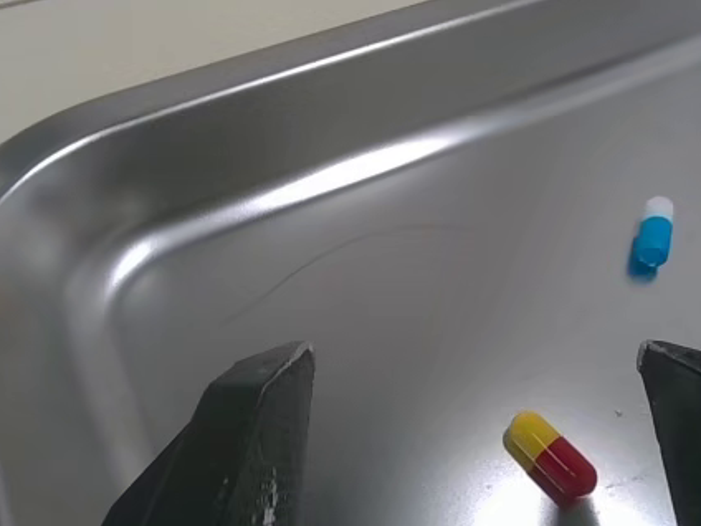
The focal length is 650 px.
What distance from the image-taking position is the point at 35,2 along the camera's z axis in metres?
0.207

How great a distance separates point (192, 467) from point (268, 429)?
0.013 metres

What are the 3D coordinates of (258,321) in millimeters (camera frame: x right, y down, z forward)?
(-19, 12, 137)

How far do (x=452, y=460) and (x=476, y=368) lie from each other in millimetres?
20

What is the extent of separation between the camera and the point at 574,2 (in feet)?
0.551

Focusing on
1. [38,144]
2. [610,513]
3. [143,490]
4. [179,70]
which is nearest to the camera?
[143,490]

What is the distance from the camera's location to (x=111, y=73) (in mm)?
184

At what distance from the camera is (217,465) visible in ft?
0.221

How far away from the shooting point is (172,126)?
14.0cm

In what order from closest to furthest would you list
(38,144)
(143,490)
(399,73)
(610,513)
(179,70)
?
1. (143,490)
2. (610,513)
3. (38,144)
4. (399,73)
5. (179,70)

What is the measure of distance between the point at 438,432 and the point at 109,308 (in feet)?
0.226

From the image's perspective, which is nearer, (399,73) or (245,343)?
(245,343)

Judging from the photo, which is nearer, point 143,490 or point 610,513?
point 143,490

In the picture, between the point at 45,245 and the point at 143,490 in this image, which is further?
the point at 45,245

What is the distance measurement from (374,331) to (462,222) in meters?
0.035

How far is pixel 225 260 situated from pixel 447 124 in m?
0.065

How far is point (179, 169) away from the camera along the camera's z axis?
0.142m

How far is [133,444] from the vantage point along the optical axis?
115mm

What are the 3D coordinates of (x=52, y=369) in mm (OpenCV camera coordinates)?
(-51, 18, 116)

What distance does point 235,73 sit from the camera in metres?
0.146

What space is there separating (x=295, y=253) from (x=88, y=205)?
42 mm

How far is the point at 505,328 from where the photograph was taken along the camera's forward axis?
13.2 centimetres

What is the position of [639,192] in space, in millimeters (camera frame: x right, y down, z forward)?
(70, -17, 154)
